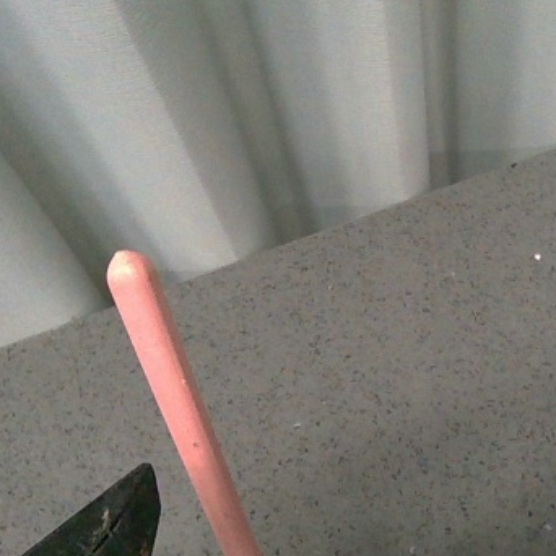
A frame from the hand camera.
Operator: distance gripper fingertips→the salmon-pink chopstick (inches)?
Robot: Roughly 2.3 inches
